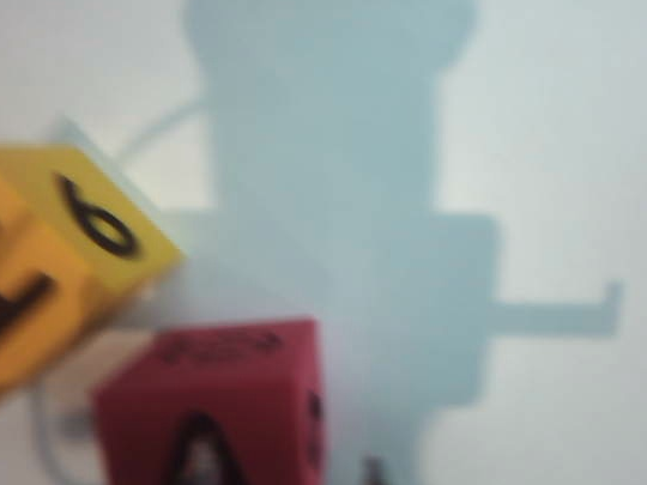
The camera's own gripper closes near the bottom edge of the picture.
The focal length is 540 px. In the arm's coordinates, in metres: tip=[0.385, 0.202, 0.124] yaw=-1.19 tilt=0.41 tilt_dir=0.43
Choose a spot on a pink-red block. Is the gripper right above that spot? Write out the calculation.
Pink-red block: pixel (215, 416)
Where the gripper would land: (309, 387)
Error right in the picture ≈ -0.021 m
Error up in the picture ≈ -0.004 m
Picture right, in the arm's axes = (cos(yaw), sin(yaw)) = (cos(-1.19), sin(-1.19)) = (0.372, -0.928)
Picture up, in the arm's axes = (-sin(yaw), cos(yaw)) = (0.928, 0.372)
Move = error right × picture right + error up × picture up = -0.021 × (0.372, -0.928) + (-0.004) × (0.928, 0.372) = (-0.012, 0.018) m
New position = tip + move = (0.385, 0.202) + (-0.012, 0.018) = (0.373, 0.220) m
Distance to move = √((-0.012)² + 0.018²) = 0.022 m
Lined up (within 0.02 m)? 0.022 ≥ 0.02, so no
